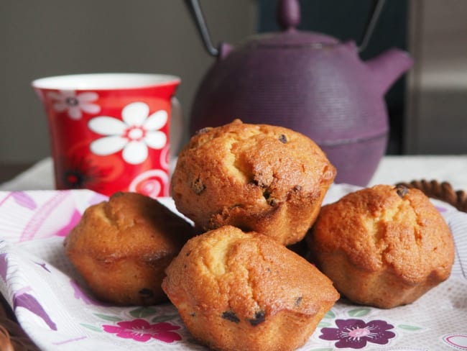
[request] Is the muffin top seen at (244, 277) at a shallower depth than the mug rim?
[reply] Yes.
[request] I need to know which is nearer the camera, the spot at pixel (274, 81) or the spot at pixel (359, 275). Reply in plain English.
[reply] The spot at pixel (359, 275) is closer.
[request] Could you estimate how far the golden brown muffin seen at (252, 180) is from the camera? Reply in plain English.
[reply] Somewhere near 38.1 centimeters.
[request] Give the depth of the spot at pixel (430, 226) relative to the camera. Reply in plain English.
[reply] The depth is 40.2 centimeters.
